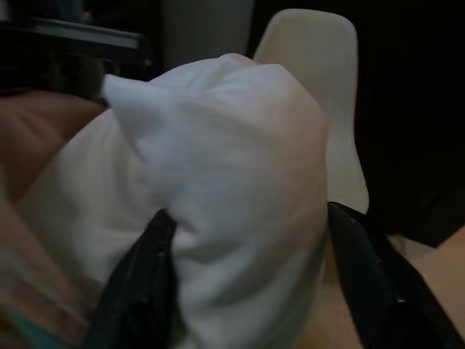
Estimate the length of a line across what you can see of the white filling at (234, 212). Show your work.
Physical span ≈ 9.5 cm
Edge pixels: (95, 117), (318, 269)
Span in pixels = √((318 - 95)² + (269 - 117)²) = 270 px
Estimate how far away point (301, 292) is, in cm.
9.0
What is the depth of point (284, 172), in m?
0.077
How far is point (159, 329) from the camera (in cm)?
9.0
